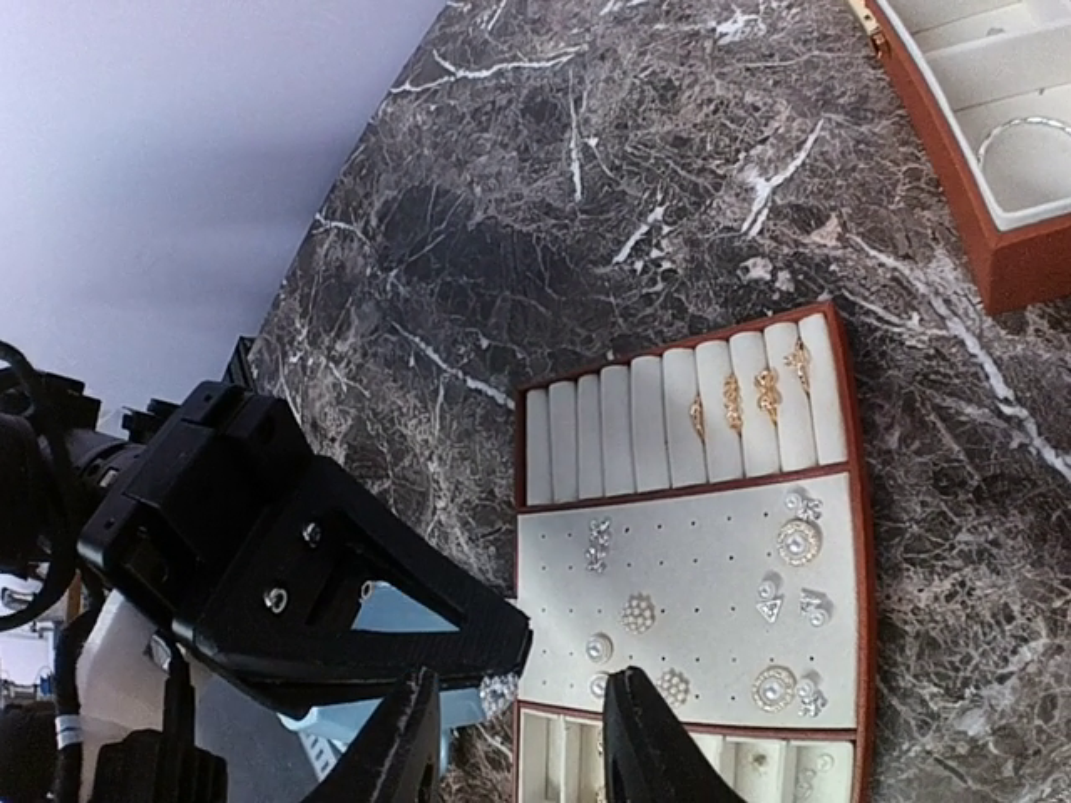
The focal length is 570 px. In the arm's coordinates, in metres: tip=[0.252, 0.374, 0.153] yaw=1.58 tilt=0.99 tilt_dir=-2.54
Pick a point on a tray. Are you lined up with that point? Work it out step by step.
Tray: at (703, 577)
Where the gripper would land if it went straight down: (748, 631)
Gap right in the picture ~ -0.017 m
Gap up in the picture ~ 0.020 m
Picture right, in the arm's axes = (cos(yaw), sin(yaw)) = (cos(1.58), sin(1.58)) = (-0.009, 1.000)
Picture up, in the arm's axes = (-sin(yaw), cos(yaw)) = (-1.000, -0.009)
Move = gap right * picture right + gap up * picture up = -0.017 * (-0.009, 1.000) + 0.020 * (-1.000, -0.009) = (-0.020, -0.017) m
Target = tip + move = (0.252, 0.374) + (-0.020, -0.017) = (0.232, 0.357) m
Length of the move = sqrt((-0.020)**2 + (-0.017)**2) = 0.026 m
Lined up (within 0.02 m)? 0.026 >= 0.02, so no
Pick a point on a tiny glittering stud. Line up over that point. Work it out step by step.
Tiny glittering stud: at (497, 690)
Where the gripper would land if it went straight down: (748, 631)
Gap right in the picture ~ -0.030 m
Gap up in the picture ~ -0.007 m
Picture right, in the arm's axes = (cos(yaw), sin(yaw)) = (cos(1.58), sin(1.58)) = (-0.009, 1.000)
Picture up, in the arm's axes = (-sin(yaw), cos(yaw)) = (-1.000, -0.009)
Move = gap right * picture right + gap up * picture up = -0.030 * (-0.009, 1.000) + (-0.007) * (-1.000, -0.009) = (0.007, -0.030) m
Target = tip + move = (0.252, 0.374) + (0.007, -0.030) = (0.259, 0.344) m
Length of the move = sqrt(0.007**2 + (-0.030)**2) = 0.031 m
Already lined up (within 0.02 m)? 0.031 >= 0.02, so no
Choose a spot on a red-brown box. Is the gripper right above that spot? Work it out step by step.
Red-brown box: at (996, 258)
Where the gripper would land if it went straight down: (748, 631)
Gap right in the picture ~ 0.106 m
Gap up in the picture ~ 0.097 m
Picture right, in the arm's axes = (cos(yaw), sin(yaw)) = (cos(1.58), sin(1.58)) = (-0.009, 1.000)
Picture up, in the arm's axes = (-sin(yaw), cos(yaw)) = (-1.000, -0.009)
Move = gap right * picture right + gap up * picture up = 0.106 * (-0.009, 1.000) + 0.097 * (-1.000, -0.009) = (-0.098, 0.105) m
Target = tip + move = (0.252, 0.374) + (-0.098, 0.105) = (0.154, 0.479) m
Length of the move = sqrt((-0.098)**2 + 0.105**2) = 0.144 m
Lined up (within 0.02 m)? 0.144 >= 0.02, so no
